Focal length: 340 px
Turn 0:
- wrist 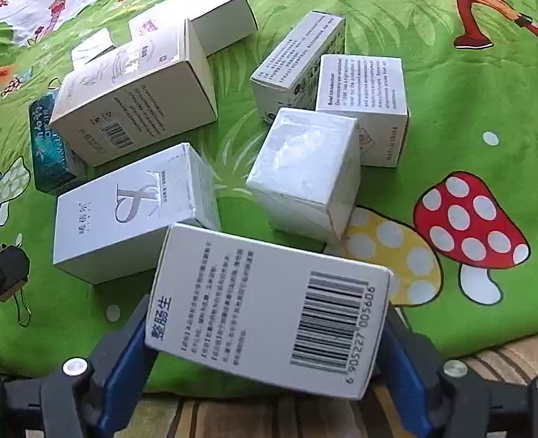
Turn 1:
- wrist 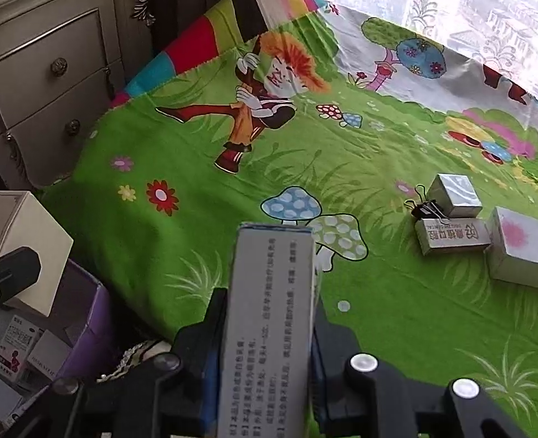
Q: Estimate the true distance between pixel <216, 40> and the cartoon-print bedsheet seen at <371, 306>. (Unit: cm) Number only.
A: 35.0
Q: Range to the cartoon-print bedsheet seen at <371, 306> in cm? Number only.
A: 25.2
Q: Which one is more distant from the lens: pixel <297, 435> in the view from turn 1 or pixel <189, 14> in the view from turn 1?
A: pixel <189, 14> in the view from turn 1
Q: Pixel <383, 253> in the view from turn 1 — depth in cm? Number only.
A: 28.4
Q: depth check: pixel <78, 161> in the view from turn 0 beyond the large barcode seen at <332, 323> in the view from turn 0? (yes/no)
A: Yes.
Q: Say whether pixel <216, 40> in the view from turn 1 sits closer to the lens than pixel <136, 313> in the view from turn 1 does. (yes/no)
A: No.
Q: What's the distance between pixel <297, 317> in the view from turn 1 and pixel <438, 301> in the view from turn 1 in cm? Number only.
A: 22.3
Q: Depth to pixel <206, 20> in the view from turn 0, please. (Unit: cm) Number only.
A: 20.8
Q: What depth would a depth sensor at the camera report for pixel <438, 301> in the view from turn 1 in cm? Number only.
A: 25.9
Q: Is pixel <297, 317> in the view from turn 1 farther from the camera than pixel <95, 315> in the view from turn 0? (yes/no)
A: No.
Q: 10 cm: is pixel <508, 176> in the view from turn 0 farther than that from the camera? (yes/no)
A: Yes.
